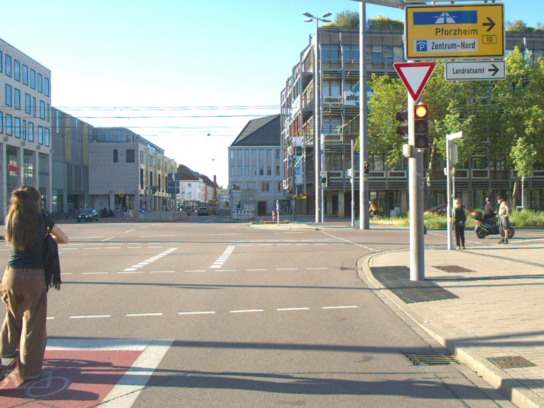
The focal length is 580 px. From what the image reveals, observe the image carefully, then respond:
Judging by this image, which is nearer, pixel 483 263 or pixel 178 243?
pixel 483 263

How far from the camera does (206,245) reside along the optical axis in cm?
2044

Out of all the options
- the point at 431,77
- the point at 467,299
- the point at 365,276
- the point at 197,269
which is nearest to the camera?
the point at 467,299

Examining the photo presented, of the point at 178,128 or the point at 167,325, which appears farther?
the point at 178,128

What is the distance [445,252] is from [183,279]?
29.2 feet

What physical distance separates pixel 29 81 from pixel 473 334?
83.1 meters

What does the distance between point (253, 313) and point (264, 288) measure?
94.3 inches

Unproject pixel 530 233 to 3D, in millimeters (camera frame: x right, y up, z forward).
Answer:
(11760, -1269, 25892)

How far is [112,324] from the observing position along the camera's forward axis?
7291 millimetres

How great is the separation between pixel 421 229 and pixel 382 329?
22.0 m

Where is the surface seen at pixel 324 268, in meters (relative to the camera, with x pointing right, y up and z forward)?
(1.21, -1.41, 13.29)

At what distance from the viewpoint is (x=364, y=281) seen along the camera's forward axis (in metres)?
11.2

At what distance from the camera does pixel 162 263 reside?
1443cm

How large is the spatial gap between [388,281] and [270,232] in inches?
637

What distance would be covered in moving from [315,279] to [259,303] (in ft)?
9.35

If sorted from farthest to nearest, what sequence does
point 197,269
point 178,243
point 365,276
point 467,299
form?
1. point 178,243
2. point 197,269
3. point 365,276
4. point 467,299

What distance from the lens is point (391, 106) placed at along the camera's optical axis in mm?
65841

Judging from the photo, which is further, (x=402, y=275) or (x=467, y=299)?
(x=402, y=275)

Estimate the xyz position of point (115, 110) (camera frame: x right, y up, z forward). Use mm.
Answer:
(-9014, 5146, 33721)

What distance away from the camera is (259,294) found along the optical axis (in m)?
9.68

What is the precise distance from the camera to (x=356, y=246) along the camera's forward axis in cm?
1954

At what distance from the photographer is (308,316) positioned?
7789 millimetres

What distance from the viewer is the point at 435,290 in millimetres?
9746
